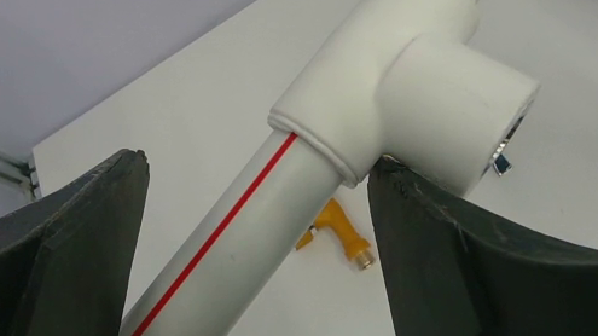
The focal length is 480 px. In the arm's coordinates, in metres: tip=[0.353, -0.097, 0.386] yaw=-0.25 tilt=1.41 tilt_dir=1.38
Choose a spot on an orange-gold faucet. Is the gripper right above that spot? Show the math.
Orange-gold faucet: at (332, 216)
Going straight down, the gripper lands at: (389, 306)
Offset right in the image ~ -0.044 m
Offset up in the image ~ 0.086 m
Image right, in the arm's axes = (cos(yaw), sin(yaw)) = (cos(-0.25), sin(-0.25)) = (0.969, -0.247)
Image up, in the arm's axes = (-sin(yaw), cos(yaw)) = (0.247, 0.969)
Move = offset right * image right + offset up * image up = -0.044 * (0.969, -0.247) + 0.086 * (0.247, 0.969) = (-0.021, 0.094) m
Goal = tip + move = (0.353, -0.097) + (-0.021, 0.094) = (0.332, -0.003) m
Distance to move = sqrt((-0.021)**2 + 0.094**2) = 0.096 m
Lined up (within 0.02 m)? 0.096 >= 0.02, so no
